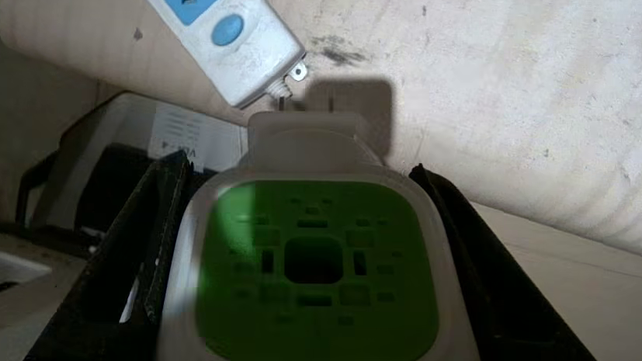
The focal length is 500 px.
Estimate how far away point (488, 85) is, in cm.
27.9
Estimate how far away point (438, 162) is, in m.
0.29
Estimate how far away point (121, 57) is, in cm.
33.6
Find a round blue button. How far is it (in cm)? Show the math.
Position in the image: (229, 28)
Edges: (214, 43), (241, 16)
Apparent span = √((241 - 214)² + (43 - 16)²) = 38 px
Actual span ≈ 2.3 cm
Distance from the camera = focal length × actual span / apparent span = 500 × 2.3 / 38 = 30.3 cm
